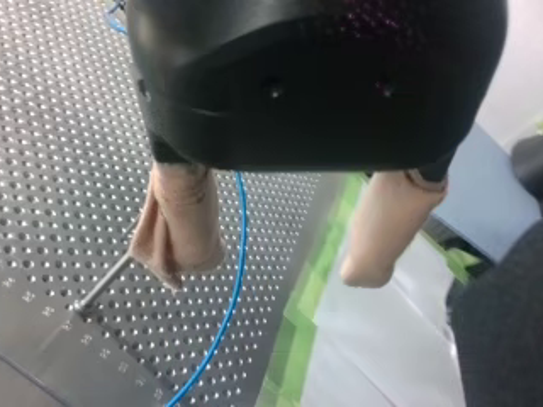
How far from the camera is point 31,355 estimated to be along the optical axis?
0.41 metres

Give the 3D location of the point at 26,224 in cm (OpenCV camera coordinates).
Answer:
(-22.7, 2.0, 47.3)

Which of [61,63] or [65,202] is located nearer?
[65,202]

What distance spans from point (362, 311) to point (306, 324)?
0.14 meters

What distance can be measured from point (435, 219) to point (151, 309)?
73.2cm

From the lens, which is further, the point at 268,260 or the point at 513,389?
the point at 513,389

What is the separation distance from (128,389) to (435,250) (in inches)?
30.49

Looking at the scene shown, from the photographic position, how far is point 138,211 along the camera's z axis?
0.58 m

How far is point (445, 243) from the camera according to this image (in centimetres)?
109.5

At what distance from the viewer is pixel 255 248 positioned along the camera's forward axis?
66.9cm

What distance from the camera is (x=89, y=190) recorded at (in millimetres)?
545

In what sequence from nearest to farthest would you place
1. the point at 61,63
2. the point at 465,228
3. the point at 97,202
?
1. the point at 97,202
2. the point at 61,63
3. the point at 465,228

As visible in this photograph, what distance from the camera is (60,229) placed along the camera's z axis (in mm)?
493

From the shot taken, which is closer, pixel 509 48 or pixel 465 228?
pixel 465 228

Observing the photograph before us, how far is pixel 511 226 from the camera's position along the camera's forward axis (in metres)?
1.19

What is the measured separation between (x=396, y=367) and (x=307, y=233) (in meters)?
0.23

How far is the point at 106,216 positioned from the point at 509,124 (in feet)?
4.60

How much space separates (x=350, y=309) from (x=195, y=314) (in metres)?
0.28

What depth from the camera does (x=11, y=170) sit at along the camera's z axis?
497mm

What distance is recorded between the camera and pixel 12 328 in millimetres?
409

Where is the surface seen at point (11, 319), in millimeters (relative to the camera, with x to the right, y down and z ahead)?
(-211, 94, 412)

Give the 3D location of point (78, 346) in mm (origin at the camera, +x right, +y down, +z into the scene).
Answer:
(-165, 123, 436)

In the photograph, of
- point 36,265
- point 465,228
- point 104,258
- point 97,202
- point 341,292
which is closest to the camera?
point 36,265
